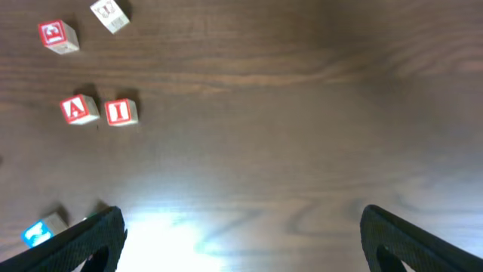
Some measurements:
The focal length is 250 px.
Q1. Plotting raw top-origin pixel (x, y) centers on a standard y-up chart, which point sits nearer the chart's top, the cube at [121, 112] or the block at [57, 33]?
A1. the cube

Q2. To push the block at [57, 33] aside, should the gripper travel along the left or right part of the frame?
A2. left

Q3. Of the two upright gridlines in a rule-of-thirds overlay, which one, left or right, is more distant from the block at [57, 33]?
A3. right

